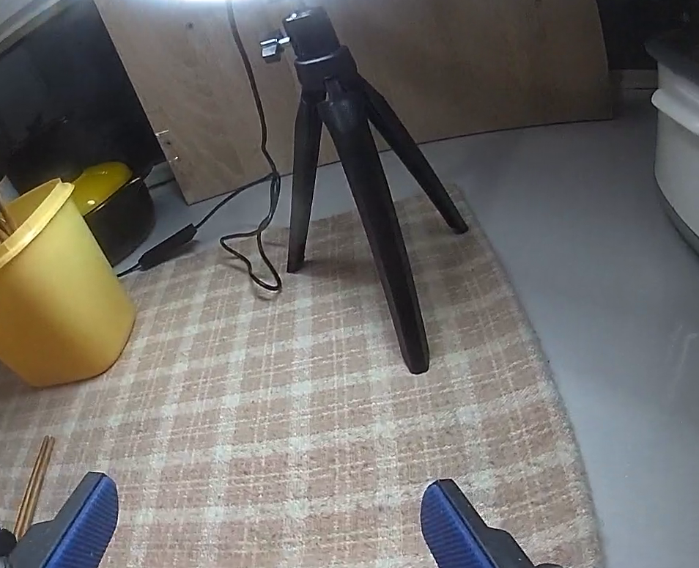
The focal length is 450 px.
Q1. In this picture, how far from the camera is the black tripod seen at (349, 161)? Use meters. Tell me briefly.
A1. Depth: 0.236m.

Q2. Which lies at a shorter distance from the camera: point (98, 150) or point (609, 369)? Answer in a sentence.
A2. The closer one is point (609, 369).

Q3. Determine whether the chopsticks seen at (37, 484) is located at a distance greater than 0.6m from the camera. (Y/N)
A3. N

Q4. Does the yellow bin seen at (41, 300) or point (21, 377) sit farther from the camera? Answer in a sentence.
A4. Point (21, 377) lies farther out.

Q5. Check: point (623, 366) nearer than 0.097m to camera? (Y/N)
A5. N

Q6. From this vantage point, how far off is point (400, 111)? Use meters. Tell me briefly.
A6. 0.482m or so.

Q7. So how far away from us is point (344, 96) in this picture? Use meters. Answer in a sentence.
A7. It's about 0.226m away.

Q8. What depth would a depth sensor at the camera report for point (456, 331)? Use meters. Tell me briefly.
A8. Approximately 0.280m.

